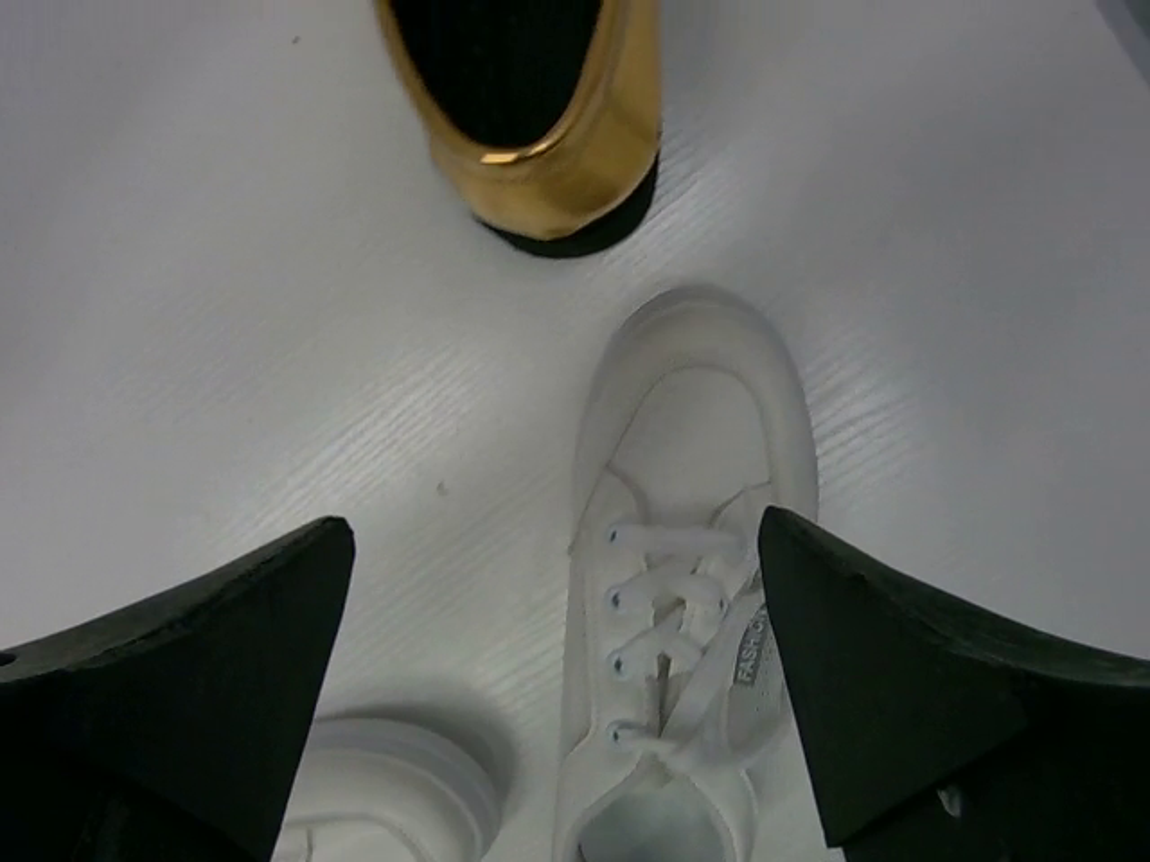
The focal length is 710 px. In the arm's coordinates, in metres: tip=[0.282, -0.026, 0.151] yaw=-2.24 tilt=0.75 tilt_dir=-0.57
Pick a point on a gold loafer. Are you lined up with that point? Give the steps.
Gold loafer: pixel (536, 151)
Where the gripper would land if lowered straight down: (589, 461)
Offset right in the picture ≈ -0.006 m
Offset up in the picture ≈ 0.082 m
Picture right, in the arm's axes = (cos(yaw), sin(yaw)) = (cos(-2.24), sin(-2.24)) = (-0.620, -0.784)
Picture up, in the arm's axes = (-sin(yaw), cos(yaw)) = (0.784, -0.620)
Move = offset right × picture right + offset up × picture up = -0.006 × (-0.620, -0.784) + 0.082 × (0.784, -0.620) = (0.068, -0.046) m
New position = tip + move = (0.282, -0.026) + (0.068, -0.046) = (0.350, -0.072) m
Length of the move = √(0.068² + (-0.046)²) = 0.082 m
Lined up (within 0.02 m)? 0.082 ≥ 0.02, so no
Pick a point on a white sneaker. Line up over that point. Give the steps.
White sneaker: pixel (696, 422)
Where the gripper would land if lowered straight down: (589, 461)
Offset right in the picture ≈ 0.033 m
Offset up in the picture ≈ 0.012 m
Picture right, in the arm's axes = (cos(yaw), sin(yaw)) = (cos(-2.24), sin(-2.24)) = (-0.620, -0.784)
Picture up, in the arm's axes = (-sin(yaw), cos(yaw)) = (0.784, -0.620)
Move = offset right × picture right + offset up × picture up = 0.033 × (-0.620, -0.784) + 0.012 × (0.784, -0.620) = (-0.011, -0.033) m
New position = tip + move = (0.282, -0.026) + (-0.011, -0.033) = (0.271, -0.059) m
Length of the move = √((-0.011)² + (-0.033)²) = 0.035 m
Lined up before moving (within 0.02 m)? 0.035 ≥ 0.02, so no
